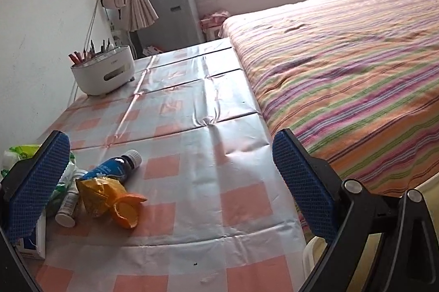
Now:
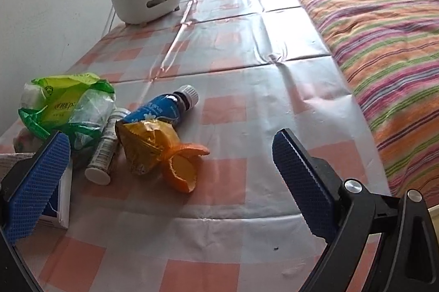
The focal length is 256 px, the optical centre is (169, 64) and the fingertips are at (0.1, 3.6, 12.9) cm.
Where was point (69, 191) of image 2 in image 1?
[44, 232]
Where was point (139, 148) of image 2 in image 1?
[92, 197]
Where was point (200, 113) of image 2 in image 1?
[143, 171]
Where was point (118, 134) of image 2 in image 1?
[78, 189]
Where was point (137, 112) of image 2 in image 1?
[91, 172]
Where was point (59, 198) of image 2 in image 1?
[37, 236]
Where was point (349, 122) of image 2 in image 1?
[262, 168]
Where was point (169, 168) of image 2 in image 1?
[114, 210]
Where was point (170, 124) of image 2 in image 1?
[117, 180]
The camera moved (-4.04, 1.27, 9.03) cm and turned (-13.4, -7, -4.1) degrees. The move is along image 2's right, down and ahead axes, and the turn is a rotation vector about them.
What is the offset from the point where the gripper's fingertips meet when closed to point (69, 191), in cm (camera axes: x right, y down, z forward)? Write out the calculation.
Same point in image 1: (44, 232)
Lens distortion: too large to triangulate
Depth by eye ≈ 22.4 cm
Right of the camera ≈ -10.3 cm
Down from the camera ≈ 13.1 cm
From the fingertips = (right, down, depth) − fingertips = (-10.3, 13.1, 22.4) − (0.1, 3.6, 12.9) = (-10.4, 9.5, 9.5) cm
Would closing now pinch that exact spot? no
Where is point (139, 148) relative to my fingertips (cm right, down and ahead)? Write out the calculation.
Same point in image 1: (92, 197)
Lens distortion: too large to triangulate
Depth by eye ≈ 22.7 cm
Right of the camera ≈ -2.8 cm
Down from the camera ≈ 7.8 cm
From the fingertips = (right, down, depth) − fingertips = (-2.8, 7.8, 22.7) − (0.1, 3.6, 12.9) = (-2.9, 4.2, 9.8) cm
Would closing now pinch that exact spot? no
